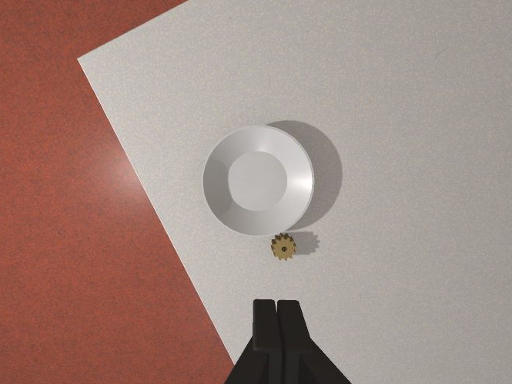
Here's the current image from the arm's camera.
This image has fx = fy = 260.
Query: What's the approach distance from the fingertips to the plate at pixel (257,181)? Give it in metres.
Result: roughly 0.277 meters
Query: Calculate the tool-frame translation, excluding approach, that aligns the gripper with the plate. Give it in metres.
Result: left by 0.003 meters, up by 0.033 meters
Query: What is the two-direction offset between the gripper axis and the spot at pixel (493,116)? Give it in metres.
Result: right by 0.314 meters, up by 0.120 meters
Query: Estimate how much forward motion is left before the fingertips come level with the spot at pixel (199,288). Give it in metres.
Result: roughly 0.284 meters
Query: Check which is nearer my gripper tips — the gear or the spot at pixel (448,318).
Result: the gear
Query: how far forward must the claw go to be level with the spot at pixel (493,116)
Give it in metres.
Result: roughly 0.282 meters
